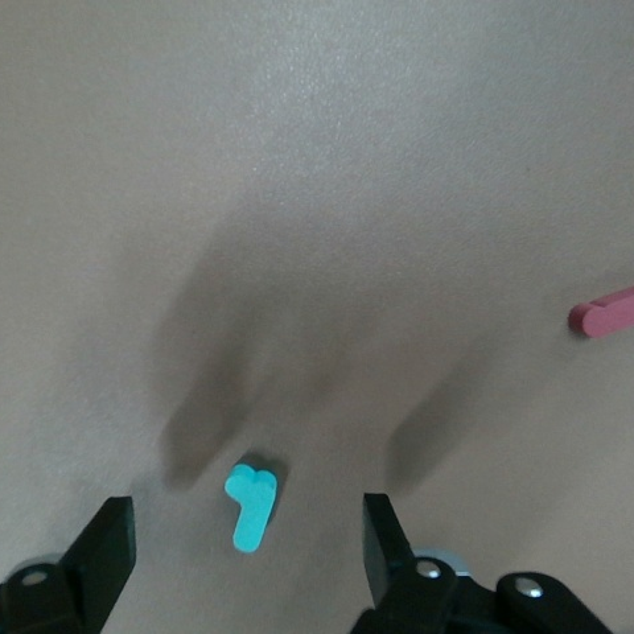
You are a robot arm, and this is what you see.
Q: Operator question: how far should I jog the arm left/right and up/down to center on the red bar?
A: Right by 4.3 in / up by 2.7 in
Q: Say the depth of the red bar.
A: 5.8 in
